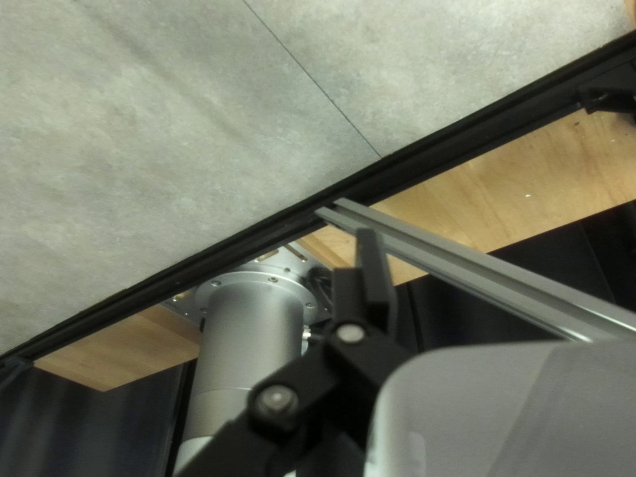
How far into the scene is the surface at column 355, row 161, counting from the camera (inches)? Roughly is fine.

14

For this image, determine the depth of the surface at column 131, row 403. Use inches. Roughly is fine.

31

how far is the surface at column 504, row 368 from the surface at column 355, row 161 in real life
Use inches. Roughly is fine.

11

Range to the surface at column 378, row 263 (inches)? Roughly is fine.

5

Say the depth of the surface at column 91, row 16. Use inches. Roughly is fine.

11

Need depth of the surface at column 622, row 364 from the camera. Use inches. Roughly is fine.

3

